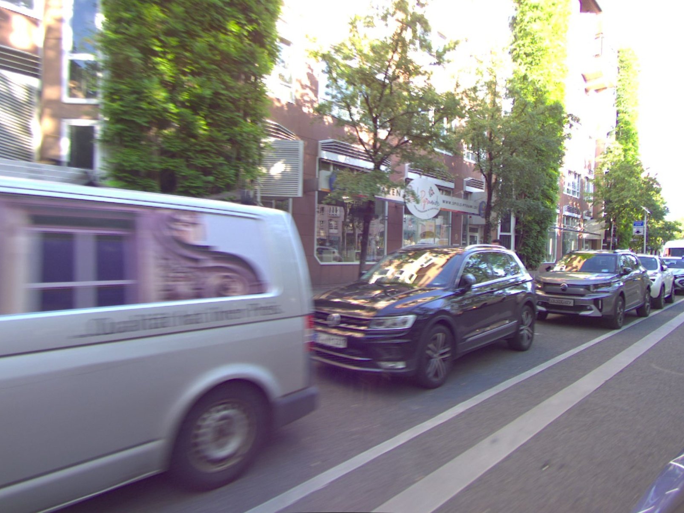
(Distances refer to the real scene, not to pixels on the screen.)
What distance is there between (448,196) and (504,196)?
10.9 ft

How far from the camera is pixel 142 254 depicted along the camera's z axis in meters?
2.51

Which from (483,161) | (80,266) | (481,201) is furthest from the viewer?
(481,201)

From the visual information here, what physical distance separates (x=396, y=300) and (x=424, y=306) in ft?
1.06

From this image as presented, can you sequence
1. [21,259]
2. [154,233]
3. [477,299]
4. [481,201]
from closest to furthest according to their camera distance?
[21,259] → [154,233] → [477,299] → [481,201]

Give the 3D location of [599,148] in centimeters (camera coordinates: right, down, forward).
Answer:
(2244, -905, 3677)

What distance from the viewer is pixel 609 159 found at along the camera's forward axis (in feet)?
107

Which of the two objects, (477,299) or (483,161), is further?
(483,161)

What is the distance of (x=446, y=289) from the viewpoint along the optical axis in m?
5.12

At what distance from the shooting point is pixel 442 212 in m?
21.5

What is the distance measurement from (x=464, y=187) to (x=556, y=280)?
12.4 meters

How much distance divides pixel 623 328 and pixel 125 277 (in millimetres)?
9298

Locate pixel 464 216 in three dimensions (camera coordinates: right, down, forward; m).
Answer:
(6.32, -1.99, 21.91)

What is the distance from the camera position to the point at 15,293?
2032 millimetres

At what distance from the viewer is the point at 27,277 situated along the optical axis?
2.08m

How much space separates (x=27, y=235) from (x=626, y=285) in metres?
10.3

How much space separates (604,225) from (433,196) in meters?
25.4

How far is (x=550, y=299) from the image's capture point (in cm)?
921

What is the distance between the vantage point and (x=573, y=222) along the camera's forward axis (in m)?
35.5

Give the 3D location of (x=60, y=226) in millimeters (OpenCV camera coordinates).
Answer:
(-1471, -149, 2218)

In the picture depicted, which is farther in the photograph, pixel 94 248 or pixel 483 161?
pixel 483 161

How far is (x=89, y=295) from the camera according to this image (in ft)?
7.37

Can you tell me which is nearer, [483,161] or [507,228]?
[483,161]
